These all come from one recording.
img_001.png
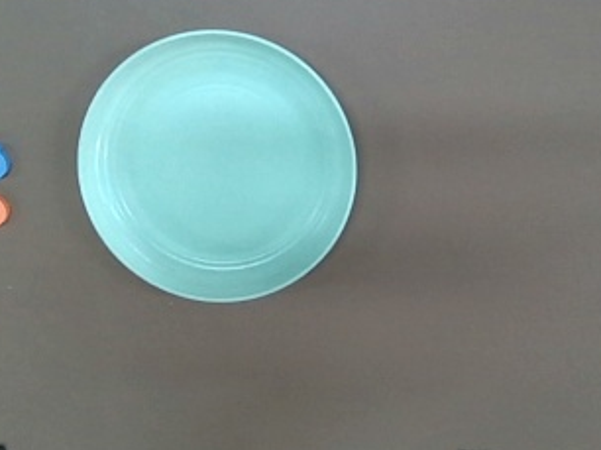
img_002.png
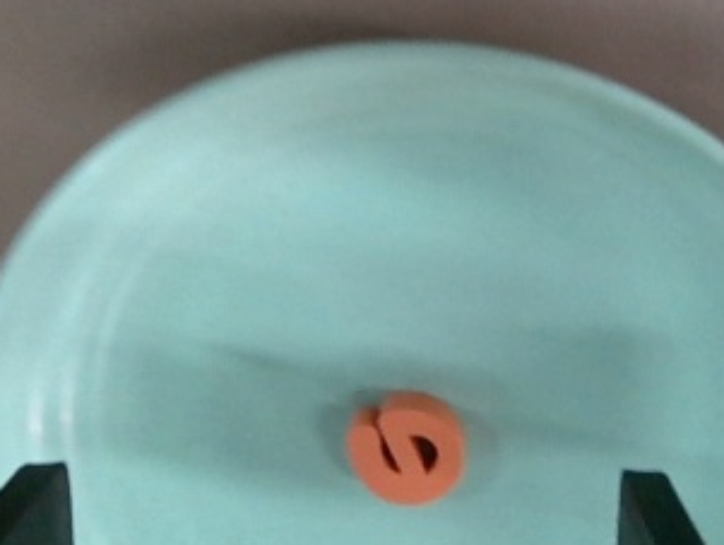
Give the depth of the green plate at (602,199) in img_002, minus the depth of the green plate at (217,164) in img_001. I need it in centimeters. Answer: -36.7 cm
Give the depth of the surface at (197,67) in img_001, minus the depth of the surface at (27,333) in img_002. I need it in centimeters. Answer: 33.1 cm
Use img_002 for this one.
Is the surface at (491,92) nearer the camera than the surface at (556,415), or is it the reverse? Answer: the surface at (491,92)
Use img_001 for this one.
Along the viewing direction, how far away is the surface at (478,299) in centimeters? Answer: 59.1 cm
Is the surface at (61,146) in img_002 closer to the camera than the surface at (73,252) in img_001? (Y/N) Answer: Y
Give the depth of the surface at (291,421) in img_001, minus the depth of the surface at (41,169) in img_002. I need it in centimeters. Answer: 41.2 cm
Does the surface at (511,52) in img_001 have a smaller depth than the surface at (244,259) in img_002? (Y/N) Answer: N
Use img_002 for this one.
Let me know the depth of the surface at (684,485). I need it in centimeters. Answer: 22.0 cm
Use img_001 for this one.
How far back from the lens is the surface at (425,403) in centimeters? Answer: 61.9 cm
